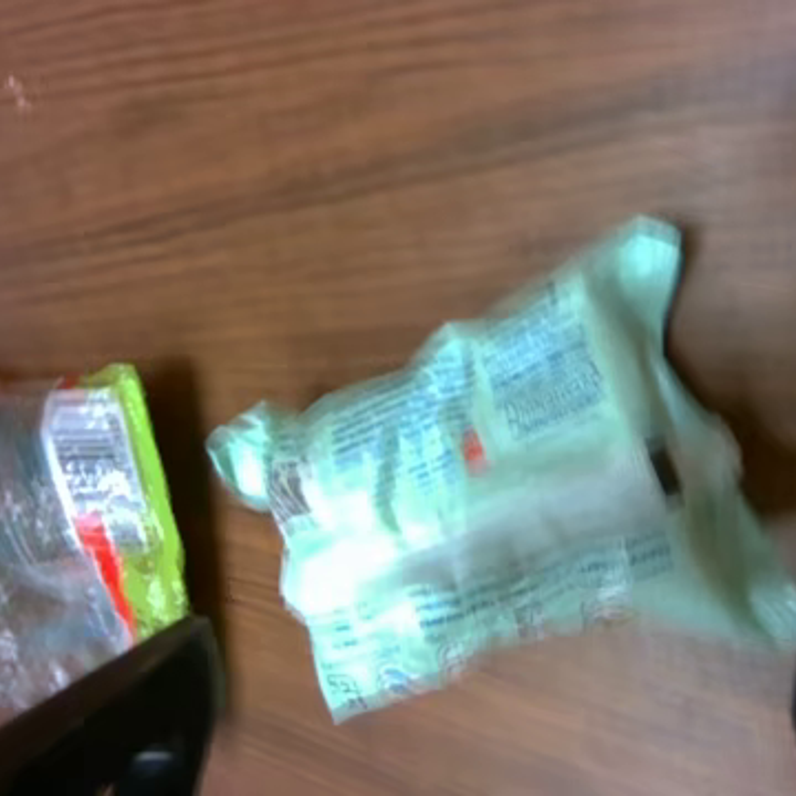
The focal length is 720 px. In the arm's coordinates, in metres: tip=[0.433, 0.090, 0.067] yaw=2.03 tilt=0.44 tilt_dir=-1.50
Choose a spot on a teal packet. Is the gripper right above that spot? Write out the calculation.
Teal packet: pixel (496, 489)
Spot straight below the gripper: (602, 515)
Gap right in the image ≈ -0.021 m
Gap up in the image ≈ 0.003 m
Image right, in the arm's axes = (cos(yaw), sin(yaw)) = (cos(2.03), sin(2.03)) = (-0.443, 0.896)
Image up, in the arm's axes = (-sin(yaw), cos(yaw)) = (-0.896, -0.443)
Move = gap right · image right + gap up · image up = -0.021 · (-0.443, 0.896) + 0.003 · (-0.896, -0.443) = (0.007, -0.020) m
New position = tip + move = (0.433, 0.090) + (0.007, -0.020) = (0.440, 0.070) m
Length of the move = √(0.007² + (-0.020)²) = 0.021 m
Lined up (within 0.02 m)? 0.021 ≥ 0.02, so no
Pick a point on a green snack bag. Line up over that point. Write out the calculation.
Green snack bag: pixel (9, 553)
Spot straight below the gripper: (602, 515)
Gap right in the image ≈ -0.191 m
Gap up in the image ≈ -0.050 m
Image right, in the arm's axes = (cos(yaw), sin(yaw)) = (cos(2.03), sin(2.03)) = (-0.443, 0.896)
Image up, in the arm's axes = (-sin(yaw), cos(yaw)) = (-0.896, -0.443)
Move = gap right · image right + gap up · image up = -0.191 · (-0.443, 0.896) + (-0.050) · (-0.896, -0.443) = (0.129, -0.149) m
New position = tip + move = (0.433, 0.090) + (0.129, -0.149) = (0.562, -0.059) m
Length of the move = √(0.129² + (-0.149)²) = 0.197 m
Already lined up (within 0.02 m)? 0.197 ≥ 0.02, so no
